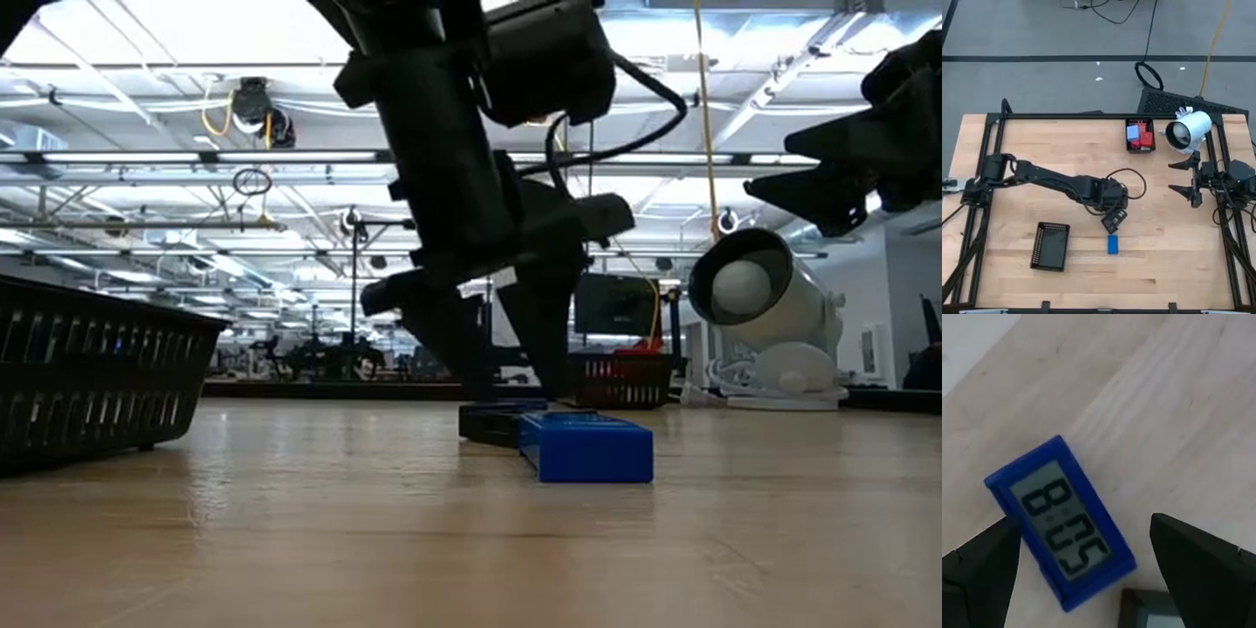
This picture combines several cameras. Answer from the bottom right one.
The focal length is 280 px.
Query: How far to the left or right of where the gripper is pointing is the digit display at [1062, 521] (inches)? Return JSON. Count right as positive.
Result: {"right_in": -0.3}
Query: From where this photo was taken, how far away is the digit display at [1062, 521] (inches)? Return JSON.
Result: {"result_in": 4.4}
